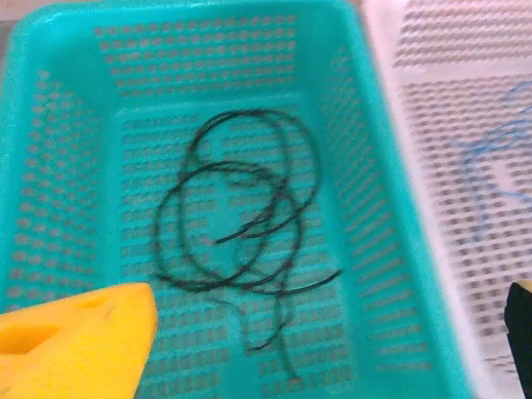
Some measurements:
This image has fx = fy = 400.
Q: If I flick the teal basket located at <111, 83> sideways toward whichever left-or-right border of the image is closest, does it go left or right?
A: left
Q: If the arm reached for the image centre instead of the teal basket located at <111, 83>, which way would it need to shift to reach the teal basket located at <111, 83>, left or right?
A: left
